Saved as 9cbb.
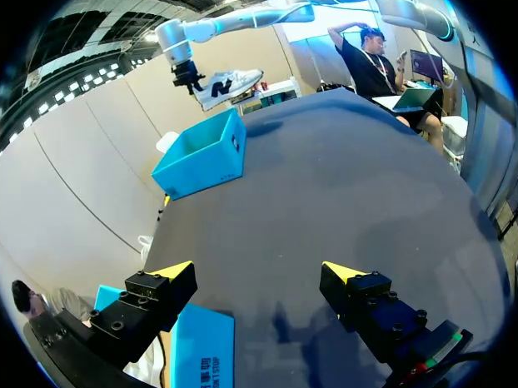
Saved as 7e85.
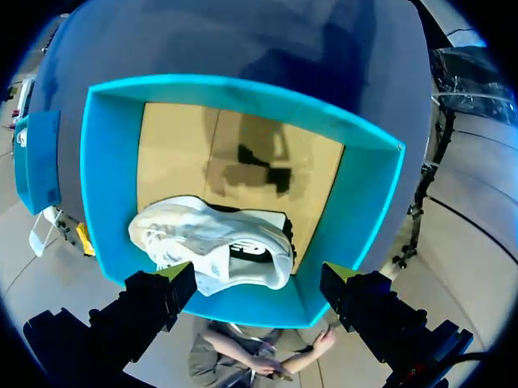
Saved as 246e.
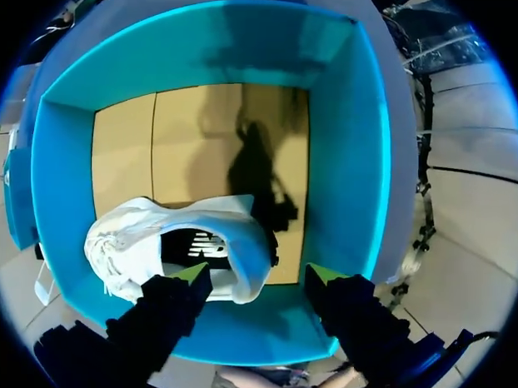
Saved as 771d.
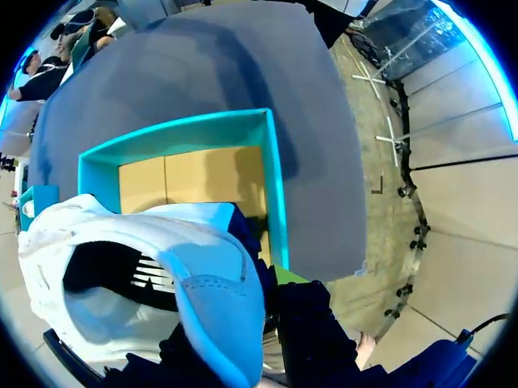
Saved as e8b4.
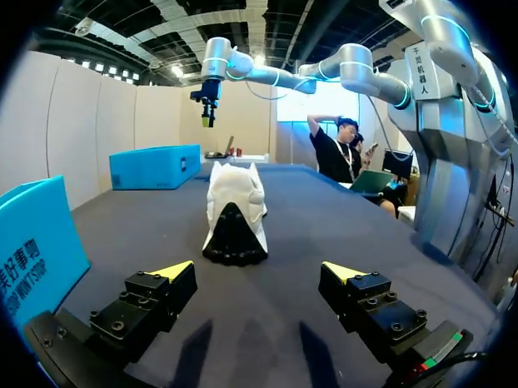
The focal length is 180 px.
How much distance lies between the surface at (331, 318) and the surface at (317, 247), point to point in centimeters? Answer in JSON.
{"answer_cm": 13.8}

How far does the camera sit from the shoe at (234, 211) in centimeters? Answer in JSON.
{"answer_cm": 20.2}

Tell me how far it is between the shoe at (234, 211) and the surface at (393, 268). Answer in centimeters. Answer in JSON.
{"answer_cm": 25.3}

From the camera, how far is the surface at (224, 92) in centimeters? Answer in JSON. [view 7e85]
{"answer_cm": 14.5}

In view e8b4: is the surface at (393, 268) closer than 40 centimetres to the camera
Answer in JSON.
{"answer": true}

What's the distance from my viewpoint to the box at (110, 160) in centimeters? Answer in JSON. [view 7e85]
{"answer_cm": 19.2}

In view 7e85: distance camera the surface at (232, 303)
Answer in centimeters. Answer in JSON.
{"answer_cm": 23.8}

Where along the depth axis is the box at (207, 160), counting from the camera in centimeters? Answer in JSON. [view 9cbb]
{"answer_cm": 51.3}

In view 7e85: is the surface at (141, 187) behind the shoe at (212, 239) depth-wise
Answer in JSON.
{"answer": true}

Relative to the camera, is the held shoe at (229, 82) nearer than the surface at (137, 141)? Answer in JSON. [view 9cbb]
{"answer": true}

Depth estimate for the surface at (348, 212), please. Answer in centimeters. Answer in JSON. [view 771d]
{"answer_cm": 36.8}

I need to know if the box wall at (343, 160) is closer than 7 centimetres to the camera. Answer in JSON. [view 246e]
{"answer": false}

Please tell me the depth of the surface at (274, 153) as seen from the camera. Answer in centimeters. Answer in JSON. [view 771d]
{"answer_cm": 21.8}

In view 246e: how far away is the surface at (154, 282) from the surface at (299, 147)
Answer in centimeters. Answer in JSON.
{"answer_cm": 20.6}

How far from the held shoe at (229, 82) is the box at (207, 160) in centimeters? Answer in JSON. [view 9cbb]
{"answer_cm": 32.5}

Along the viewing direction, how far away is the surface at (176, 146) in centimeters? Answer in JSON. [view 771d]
{"answer_cm": 29.9}

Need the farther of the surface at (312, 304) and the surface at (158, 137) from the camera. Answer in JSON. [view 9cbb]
{"answer": "surface at (158, 137)"}

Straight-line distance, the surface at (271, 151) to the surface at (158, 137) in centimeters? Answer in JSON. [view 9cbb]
{"answer_cm": 234.0}

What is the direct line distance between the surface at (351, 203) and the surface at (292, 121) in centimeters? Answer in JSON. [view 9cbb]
{"answer_cm": 52.4}

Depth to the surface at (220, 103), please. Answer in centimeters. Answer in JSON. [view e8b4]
{"answer_cm": 241.2}

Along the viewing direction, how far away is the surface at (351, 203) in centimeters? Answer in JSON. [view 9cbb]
{"answer_cm": 34.4}

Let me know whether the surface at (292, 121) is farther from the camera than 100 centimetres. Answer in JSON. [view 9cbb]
{"answer": false}

